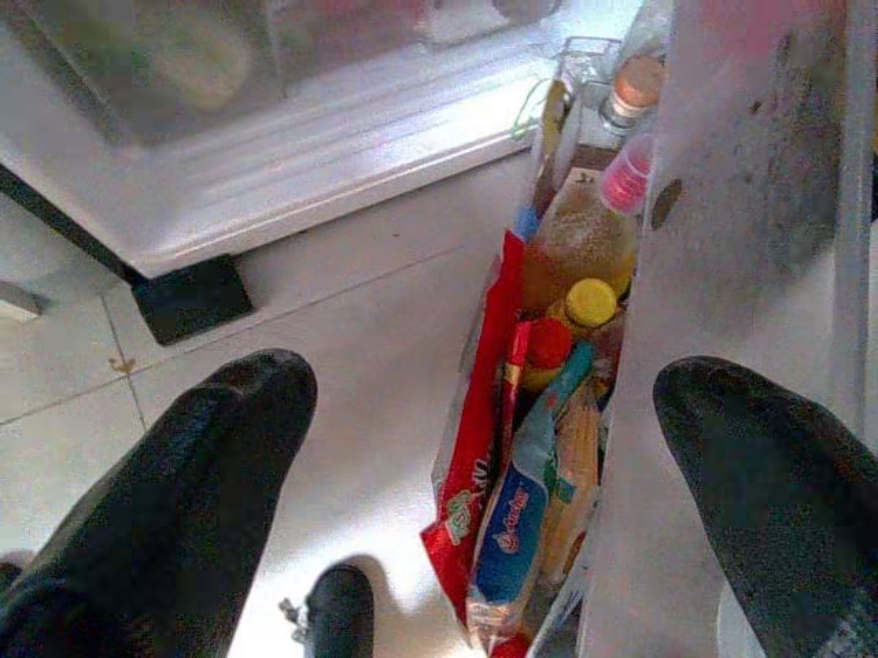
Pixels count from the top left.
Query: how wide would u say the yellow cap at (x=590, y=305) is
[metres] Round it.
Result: 0.03 m
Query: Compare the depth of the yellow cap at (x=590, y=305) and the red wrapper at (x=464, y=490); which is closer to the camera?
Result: The red wrapper
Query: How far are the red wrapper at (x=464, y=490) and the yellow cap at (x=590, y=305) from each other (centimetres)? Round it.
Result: 16 cm
